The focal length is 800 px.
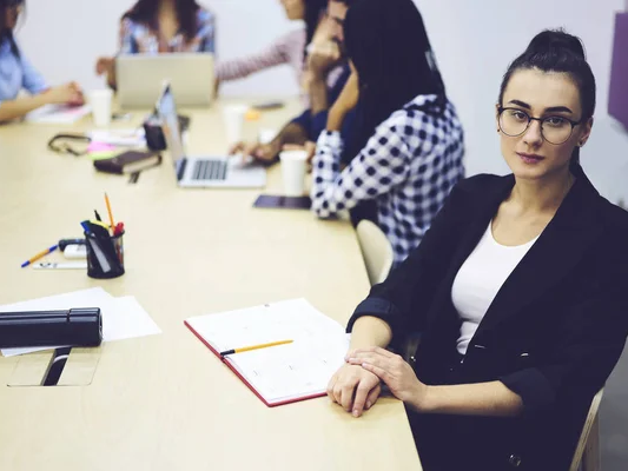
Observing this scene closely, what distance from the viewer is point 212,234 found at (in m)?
2.11

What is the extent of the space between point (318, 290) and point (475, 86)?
124 inches

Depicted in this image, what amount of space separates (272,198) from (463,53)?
2.68m

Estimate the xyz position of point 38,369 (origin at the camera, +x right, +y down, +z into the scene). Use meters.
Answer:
(-0.49, 0.24, 1.43)

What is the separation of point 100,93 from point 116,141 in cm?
35

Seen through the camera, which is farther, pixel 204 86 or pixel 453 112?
pixel 204 86

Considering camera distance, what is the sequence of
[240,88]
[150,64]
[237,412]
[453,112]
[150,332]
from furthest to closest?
[240,88], [150,64], [453,112], [150,332], [237,412]

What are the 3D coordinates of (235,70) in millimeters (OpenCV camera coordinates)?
(-400, -839, 4040)

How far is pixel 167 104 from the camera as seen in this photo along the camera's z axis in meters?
2.75

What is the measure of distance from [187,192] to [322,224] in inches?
19.5

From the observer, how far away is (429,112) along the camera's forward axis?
6.94 ft

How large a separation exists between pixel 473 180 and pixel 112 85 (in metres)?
2.53

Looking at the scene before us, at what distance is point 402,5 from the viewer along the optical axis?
7.04ft

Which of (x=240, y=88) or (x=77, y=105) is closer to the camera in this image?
(x=77, y=105)

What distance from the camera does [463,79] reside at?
4.72 meters

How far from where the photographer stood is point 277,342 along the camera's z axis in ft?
4.92

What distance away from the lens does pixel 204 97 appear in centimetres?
365

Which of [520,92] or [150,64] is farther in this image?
[150,64]

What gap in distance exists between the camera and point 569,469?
1421mm

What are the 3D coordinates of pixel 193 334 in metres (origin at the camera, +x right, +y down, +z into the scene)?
(-0.23, 0.19, 1.55)

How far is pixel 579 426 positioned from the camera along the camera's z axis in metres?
1.39

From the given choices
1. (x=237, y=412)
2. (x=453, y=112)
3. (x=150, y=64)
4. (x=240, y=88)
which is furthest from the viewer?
(x=240, y=88)

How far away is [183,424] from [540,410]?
0.59 m
